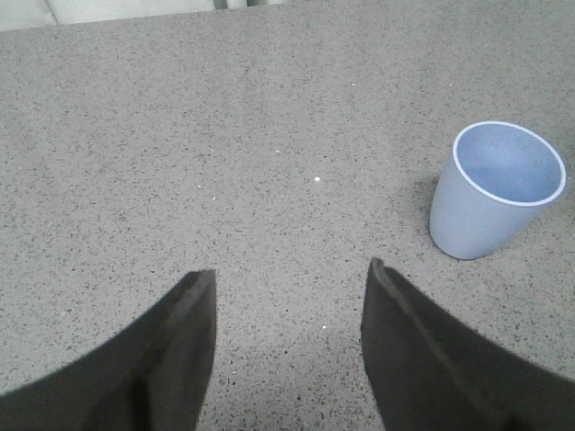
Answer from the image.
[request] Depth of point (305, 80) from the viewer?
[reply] 51.9 cm.
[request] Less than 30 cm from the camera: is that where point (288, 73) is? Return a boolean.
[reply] False
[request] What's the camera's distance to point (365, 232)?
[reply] 40.9 cm.
